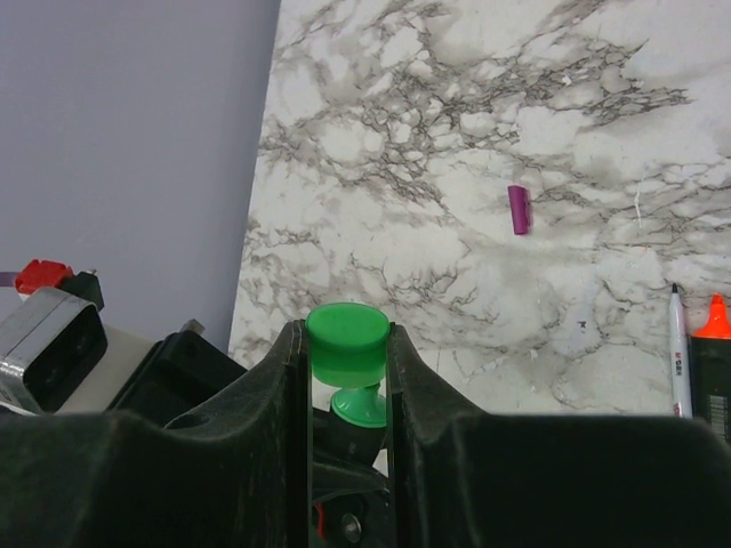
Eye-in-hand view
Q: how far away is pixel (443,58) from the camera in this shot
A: 445 mm
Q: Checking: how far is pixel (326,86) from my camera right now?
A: 575 mm
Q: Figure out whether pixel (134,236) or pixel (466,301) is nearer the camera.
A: pixel (466,301)
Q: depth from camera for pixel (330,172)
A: 559 mm
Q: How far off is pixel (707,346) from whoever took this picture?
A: 273 mm
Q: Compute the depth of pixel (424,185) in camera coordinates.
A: 455 mm
